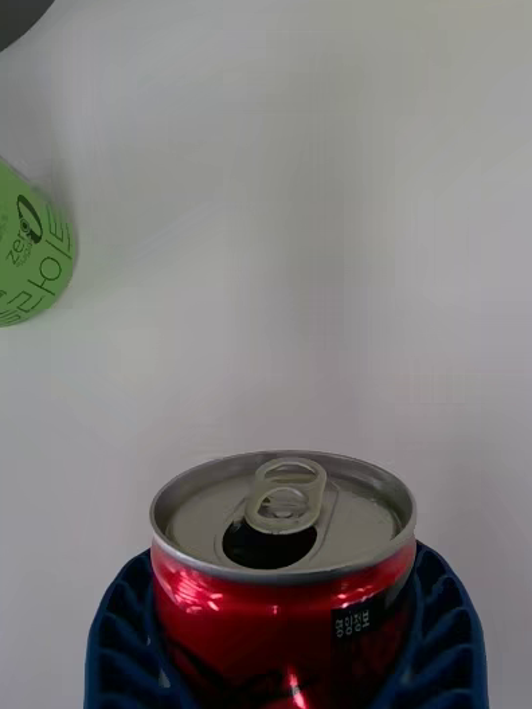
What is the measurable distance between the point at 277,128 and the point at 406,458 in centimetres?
14.9

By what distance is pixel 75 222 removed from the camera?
9.33 inches

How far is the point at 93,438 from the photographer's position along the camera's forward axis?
21.6 cm

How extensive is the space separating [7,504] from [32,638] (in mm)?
53

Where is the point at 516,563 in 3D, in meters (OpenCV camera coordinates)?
(0.090, 0.075, 0.182)

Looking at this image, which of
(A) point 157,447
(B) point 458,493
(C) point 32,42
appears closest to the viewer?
(B) point 458,493

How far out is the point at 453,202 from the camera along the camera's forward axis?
0.212 m

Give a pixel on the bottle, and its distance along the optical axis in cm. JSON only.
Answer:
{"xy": [11, 246], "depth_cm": 19.0}

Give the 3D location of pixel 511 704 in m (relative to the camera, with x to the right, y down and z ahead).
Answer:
(0.085, 0.121, 0.173)

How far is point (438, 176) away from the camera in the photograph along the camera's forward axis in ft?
0.705

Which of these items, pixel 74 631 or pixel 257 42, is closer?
pixel 74 631

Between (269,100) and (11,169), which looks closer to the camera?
(11,169)

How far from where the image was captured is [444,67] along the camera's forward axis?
0.735ft

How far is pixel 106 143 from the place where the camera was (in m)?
0.243

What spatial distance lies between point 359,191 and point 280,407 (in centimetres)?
9.5

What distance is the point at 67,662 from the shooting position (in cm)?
20.0

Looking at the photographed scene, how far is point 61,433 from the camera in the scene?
21.9 cm

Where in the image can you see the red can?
(281, 629)

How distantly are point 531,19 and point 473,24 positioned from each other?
0.024 metres
